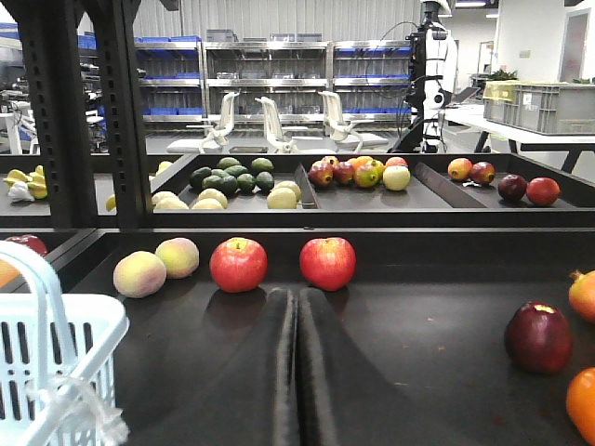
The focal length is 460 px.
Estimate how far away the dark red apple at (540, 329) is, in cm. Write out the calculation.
Actual span ≈ 8.3 cm
Endpoints: (531, 371), (547, 304)
Apparent span = sqrt((547 - 531)^2 + (371 - 304)^2) = 69 px
Distance = focal length * actual span / apparent span = 460 * 8.3 / 69 = 55.3 cm
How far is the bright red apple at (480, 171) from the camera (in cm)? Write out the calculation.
Actual span ≈ 7.0 cm
Endpoints: (473, 167), (493, 178)
Apparent span = sqrt((493 - 473)^2 + (178 - 167)^2) = 23 px
Distance = focal length * actual span / apparent span = 460 * 7.0 / 23 = 140.0 cm
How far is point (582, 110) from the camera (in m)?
2.077
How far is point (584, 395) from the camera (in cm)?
47.0
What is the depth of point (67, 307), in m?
0.458
